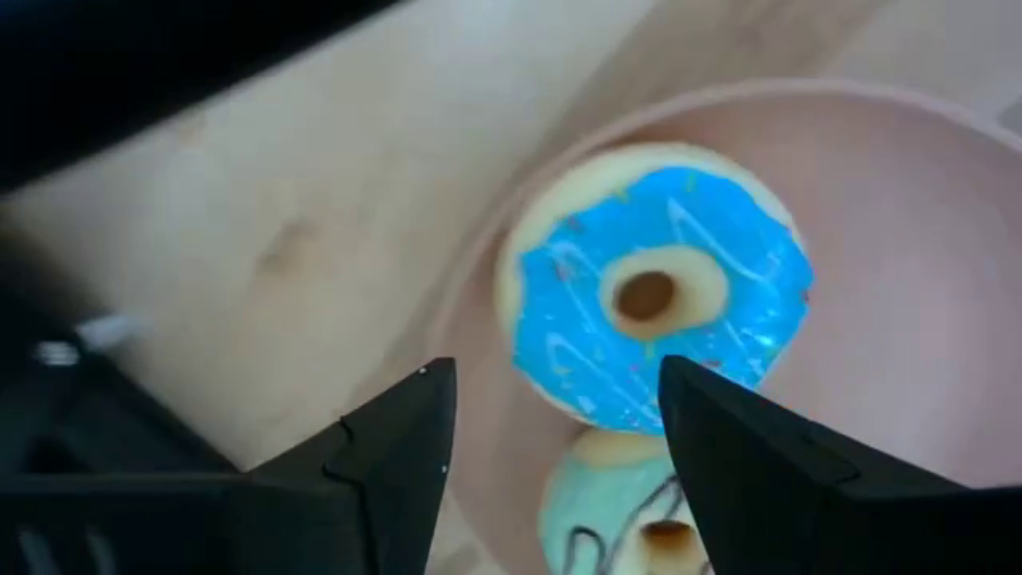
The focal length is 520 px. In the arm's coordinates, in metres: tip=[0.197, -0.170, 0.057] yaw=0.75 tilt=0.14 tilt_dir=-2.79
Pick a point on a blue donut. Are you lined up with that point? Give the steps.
Blue donut: at (655, 296)
Spot straight below the gripper: (567, 336)
Error right in the image ≈ 0.023 m
Error up in the image ≈ 0.010 m
Image right, in the arm's axes = (cos(yaw), sin(yaw)) = (cos(0.75), sin(0.75)) = (0.732, 0.682)
Image up, in the arm's axes = (-sin(yaw), cos(yaw)) = (-0.682, 0.732)
Move = error right × image right + error up × image up = 0.023 × (0.732, 0.682) + 0.010 × (-0.682, 0.732) = (0.010, 0.023) m
Goal = tip + move = (0.197, -0.170) + (0.010, 0.023) = (0.207, -0.147) m
Distance to move = √(0.010² + 0.023²) = 0.025 m
Lined up (within 0.02 m)? 0.025 ≥ 0.02, so no
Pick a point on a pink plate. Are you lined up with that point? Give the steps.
Pink plate: at (895, 240)
Spot straight below the gripper: (567, 336)
Error right in the image ≈ 0.091 m
Error up in the image ≈ 0.021 m
Image right, in the arm's axes = (cos(yaw), sin(yaw)) = (cos(0.75), sin(0.75)) = (0.732, 0.682)
Image up, in the arm's axes = (-sin(yaw), cos(yaw)) = (-0.682, 0.732)
Move = error right × image right + error up × image up = 0.091 × (0.732, 0.682) + 0.021 × (-0.682, 0.732) = (0.052, 0.077) m
Goal = tip + move = (0.197, -0.170) + (0.052, 0.077) = (0.249, -0.093) m
Distance to move = √(0.052² + 0.077²) = 0.093 m
Lined up (within 0.02 m)? 0.093 ≥ 0.02, so no
